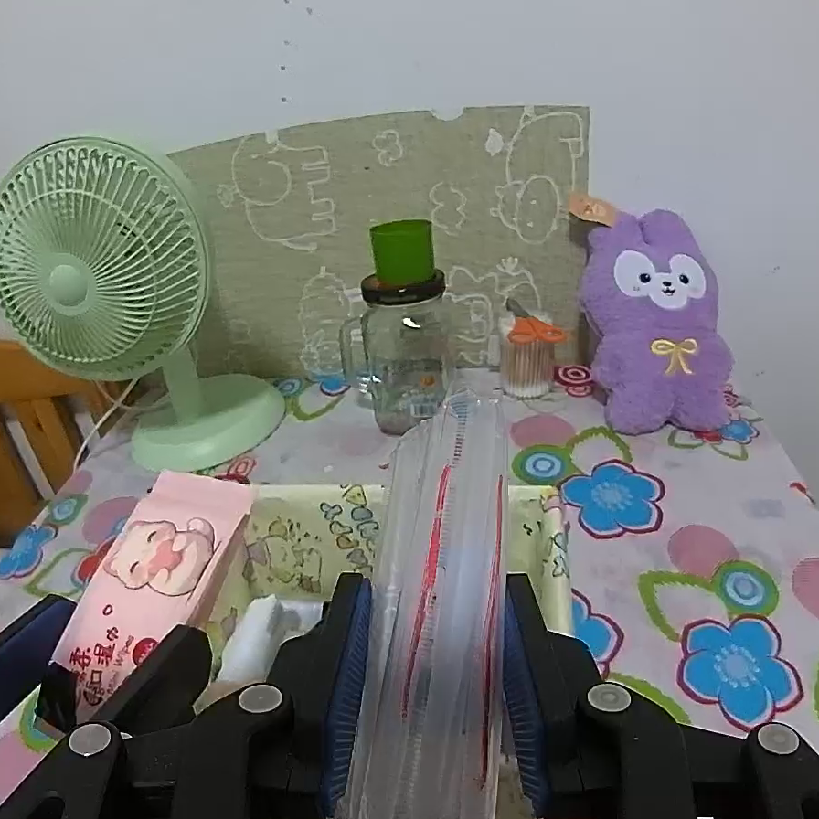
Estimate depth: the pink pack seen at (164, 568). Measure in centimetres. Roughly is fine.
14 cm

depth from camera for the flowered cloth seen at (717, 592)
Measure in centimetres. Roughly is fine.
33 cm

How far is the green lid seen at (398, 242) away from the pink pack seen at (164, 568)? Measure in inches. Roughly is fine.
14 in

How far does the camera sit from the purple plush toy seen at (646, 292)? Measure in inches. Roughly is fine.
18 in

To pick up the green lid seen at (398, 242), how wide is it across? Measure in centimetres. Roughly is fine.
5 cm

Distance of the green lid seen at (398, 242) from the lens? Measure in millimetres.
432 mm

